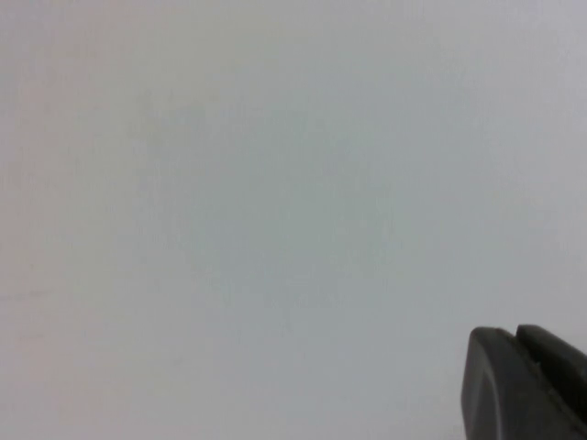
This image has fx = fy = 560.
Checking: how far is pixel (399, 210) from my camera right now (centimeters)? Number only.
35
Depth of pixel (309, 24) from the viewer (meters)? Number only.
0.33
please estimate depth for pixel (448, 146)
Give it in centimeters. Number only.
34
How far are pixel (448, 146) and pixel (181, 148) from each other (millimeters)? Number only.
163
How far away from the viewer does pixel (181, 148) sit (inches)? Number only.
13
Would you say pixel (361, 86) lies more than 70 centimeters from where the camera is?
No
